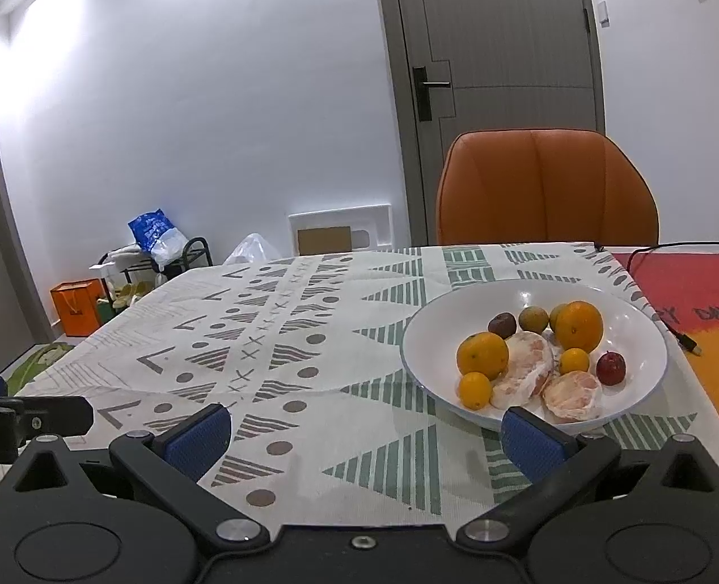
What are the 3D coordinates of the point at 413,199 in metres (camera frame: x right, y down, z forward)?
(0.232, -0.402, 1.810)

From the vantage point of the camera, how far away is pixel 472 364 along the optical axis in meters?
0.299

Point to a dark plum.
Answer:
(503, 325)

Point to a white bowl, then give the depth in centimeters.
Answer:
(635, 386), 24.5 centimeters

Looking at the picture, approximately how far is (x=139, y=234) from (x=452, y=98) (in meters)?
1.570

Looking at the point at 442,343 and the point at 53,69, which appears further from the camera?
the point at 53,69

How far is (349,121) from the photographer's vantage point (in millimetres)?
1719

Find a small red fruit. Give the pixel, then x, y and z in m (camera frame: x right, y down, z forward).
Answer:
(610, 367), at (0.187, 0.055, 0.273)

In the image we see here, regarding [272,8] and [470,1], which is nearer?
[470,1]

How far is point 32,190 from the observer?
6.982ft

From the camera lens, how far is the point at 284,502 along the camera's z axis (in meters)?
0.236

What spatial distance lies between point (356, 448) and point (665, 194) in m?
1.377

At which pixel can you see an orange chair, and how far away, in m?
[547, 188], 0.816 m

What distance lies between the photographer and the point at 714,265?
0.455m

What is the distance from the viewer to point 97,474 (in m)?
0.073

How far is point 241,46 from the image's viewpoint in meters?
1.641

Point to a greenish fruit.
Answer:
[532,318]

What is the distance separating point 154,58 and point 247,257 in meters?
1.160

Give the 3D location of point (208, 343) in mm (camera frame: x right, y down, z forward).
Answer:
(-161, 54, 428)

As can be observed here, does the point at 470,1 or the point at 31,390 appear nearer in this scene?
the point at 31,390

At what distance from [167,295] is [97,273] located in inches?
72.83

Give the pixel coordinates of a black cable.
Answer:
(692, 244)

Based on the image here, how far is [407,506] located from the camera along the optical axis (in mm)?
222
